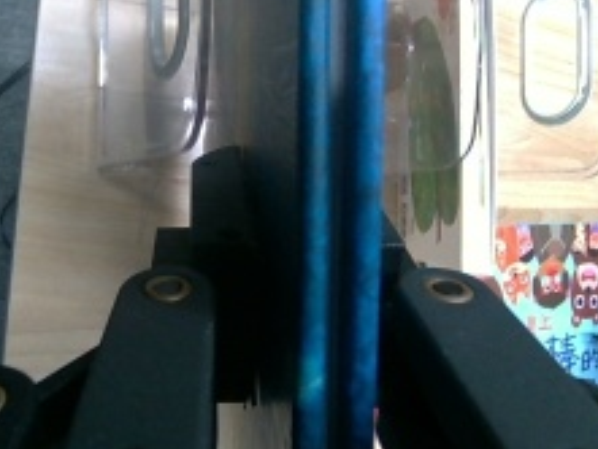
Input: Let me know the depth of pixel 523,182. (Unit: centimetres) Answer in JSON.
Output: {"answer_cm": 51.7}
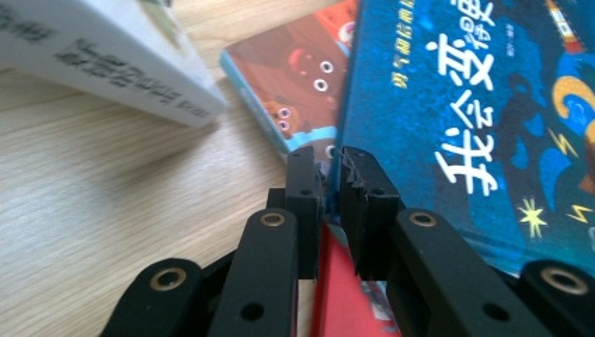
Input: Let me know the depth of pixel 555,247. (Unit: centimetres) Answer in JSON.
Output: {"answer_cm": 13.9}
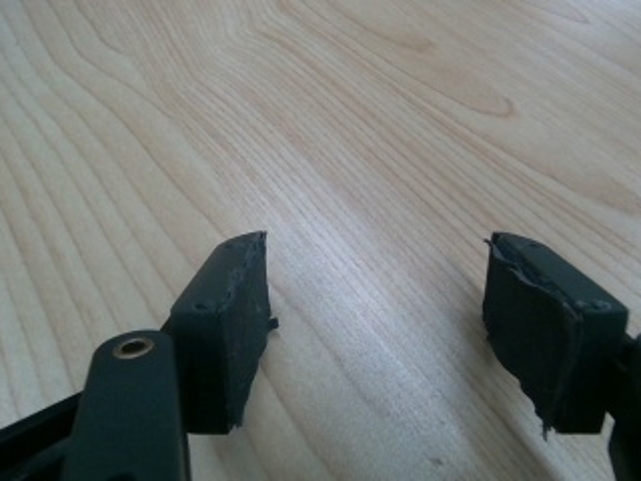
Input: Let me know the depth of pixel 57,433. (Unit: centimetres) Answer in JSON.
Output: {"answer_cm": 6.2}
